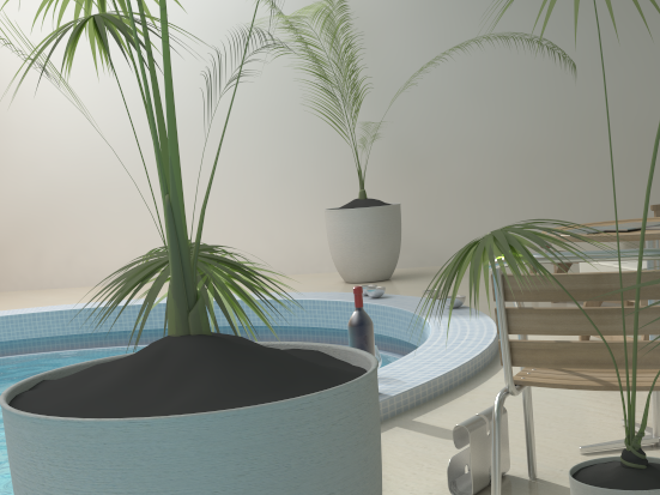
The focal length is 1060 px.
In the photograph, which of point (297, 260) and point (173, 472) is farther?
point (297, 260)

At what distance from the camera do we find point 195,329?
1.83 metres

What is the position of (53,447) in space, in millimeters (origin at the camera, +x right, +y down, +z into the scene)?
(-423, 305, 1584)

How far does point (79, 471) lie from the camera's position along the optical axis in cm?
156

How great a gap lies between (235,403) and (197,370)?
0.43 ft

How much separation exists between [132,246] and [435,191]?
3.10 m

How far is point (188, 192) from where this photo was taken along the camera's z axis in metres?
10.5

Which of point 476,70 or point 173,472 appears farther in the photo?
point 476,70

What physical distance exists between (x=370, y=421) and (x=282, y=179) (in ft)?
28.4

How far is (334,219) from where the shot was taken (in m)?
9.06

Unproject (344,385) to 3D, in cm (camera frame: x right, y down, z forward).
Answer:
(2, 22, 166)

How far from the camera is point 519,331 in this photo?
281 centimetres

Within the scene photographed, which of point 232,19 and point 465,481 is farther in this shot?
point 232,19

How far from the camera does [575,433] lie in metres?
3.74

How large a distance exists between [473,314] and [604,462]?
3.96 meters

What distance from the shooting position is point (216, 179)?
10.5 metres

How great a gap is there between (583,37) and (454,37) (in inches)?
44.3

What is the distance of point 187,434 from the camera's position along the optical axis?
5.01 ft

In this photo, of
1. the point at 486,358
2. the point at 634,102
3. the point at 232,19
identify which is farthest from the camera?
the point at 232,19

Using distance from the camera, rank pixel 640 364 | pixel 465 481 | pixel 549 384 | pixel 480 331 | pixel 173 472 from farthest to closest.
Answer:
pixel 480 331 > pixel 465 481 > pixel 549 384 > pixel 640 364 > pixel 173 472

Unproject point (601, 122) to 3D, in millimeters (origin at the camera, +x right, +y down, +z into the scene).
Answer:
(2395, -1091, 9680)

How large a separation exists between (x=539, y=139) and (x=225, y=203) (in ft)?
9.94

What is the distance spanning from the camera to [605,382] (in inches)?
113
